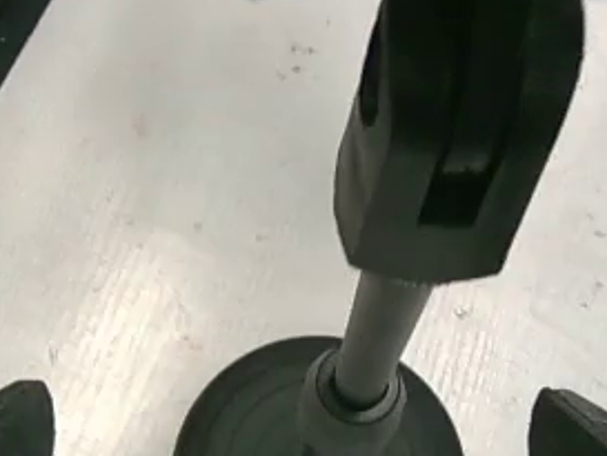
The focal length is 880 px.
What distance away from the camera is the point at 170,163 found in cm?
38.0

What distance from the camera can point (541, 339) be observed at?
353 millimetres

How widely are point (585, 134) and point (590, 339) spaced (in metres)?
0.096

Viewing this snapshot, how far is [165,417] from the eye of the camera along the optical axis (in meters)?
0.334

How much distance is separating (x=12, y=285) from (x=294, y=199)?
0.122 meters

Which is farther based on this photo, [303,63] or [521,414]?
[303,63]

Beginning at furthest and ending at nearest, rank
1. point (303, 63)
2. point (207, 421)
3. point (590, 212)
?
point (303, 63) > point (590, 212) > point (207, 421)

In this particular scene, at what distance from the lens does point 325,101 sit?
396 mm

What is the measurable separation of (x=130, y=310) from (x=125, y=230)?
3.6 centimetres

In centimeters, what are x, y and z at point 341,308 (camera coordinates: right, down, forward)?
(1.5, 3.3, 35.6)

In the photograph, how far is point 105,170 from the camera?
378 millimetres

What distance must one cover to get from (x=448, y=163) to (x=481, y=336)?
10.63 inches

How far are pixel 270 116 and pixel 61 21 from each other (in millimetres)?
108

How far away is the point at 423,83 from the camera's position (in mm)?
90

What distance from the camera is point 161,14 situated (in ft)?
1.355

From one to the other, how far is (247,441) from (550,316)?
13.4 cm

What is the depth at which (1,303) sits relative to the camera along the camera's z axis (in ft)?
1.152

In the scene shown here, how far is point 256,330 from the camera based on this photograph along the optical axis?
35.0 cm

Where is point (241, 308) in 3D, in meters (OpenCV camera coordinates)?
(-0.025, 0.033, 0.354)

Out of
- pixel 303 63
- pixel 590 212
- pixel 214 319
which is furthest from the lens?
pixel 303 63

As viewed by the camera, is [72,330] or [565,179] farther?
[565,179]

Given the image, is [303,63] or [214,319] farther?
[303,63]

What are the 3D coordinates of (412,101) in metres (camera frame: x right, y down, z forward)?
(0.011, -0.013, 0.090)
